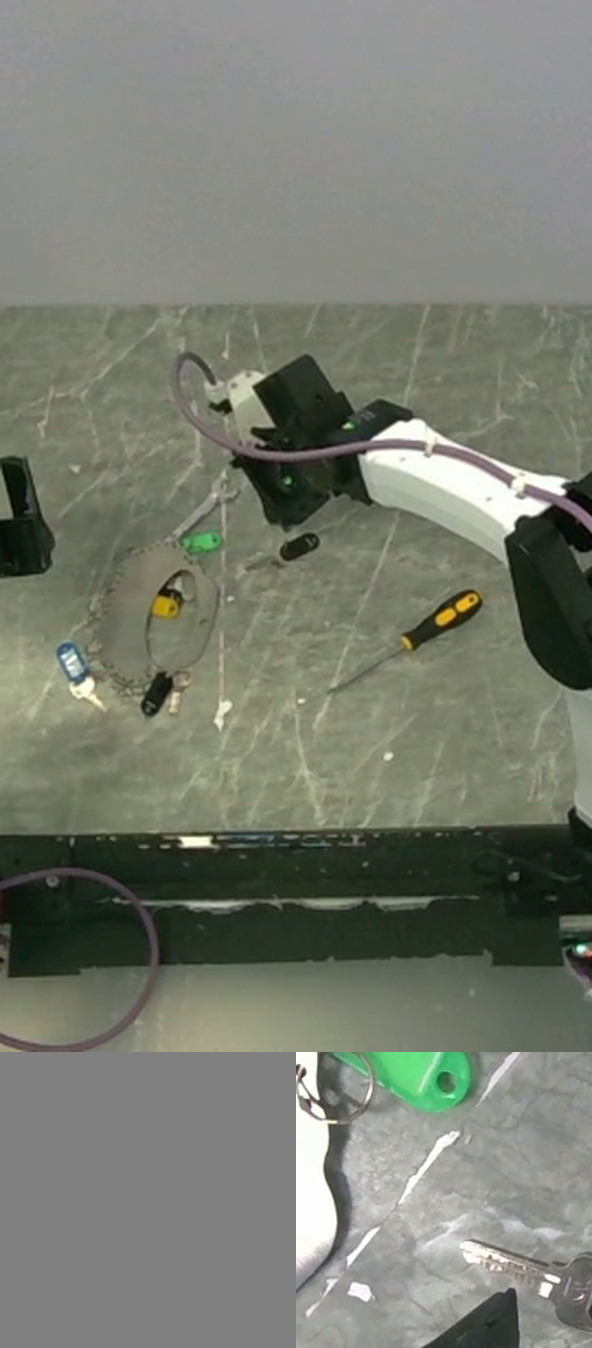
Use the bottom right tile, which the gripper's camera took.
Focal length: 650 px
Range to the black-headed key @ x=573, y=1282?
I'd estimate 0.201 meters.
Range to the spot at x=349, y=1206?
Roughly 0.219 meters from the viewpoint.
For this image, determine the depth of the spot at x=582, y=1125.
The spot at x=582, y=1125 sits about 0.188 meters away.
Looking at this photo, what's the depth of the spot at x=531, y=1102?
The depth is 0.192 meters.
If I'm looking through this camera, how far away is the spot at x=410, y=1193?
0.211 meters from the camera.
Guess how far the spot at x=428, y=1121 is from the lens.
Maybe 0.203 meters.
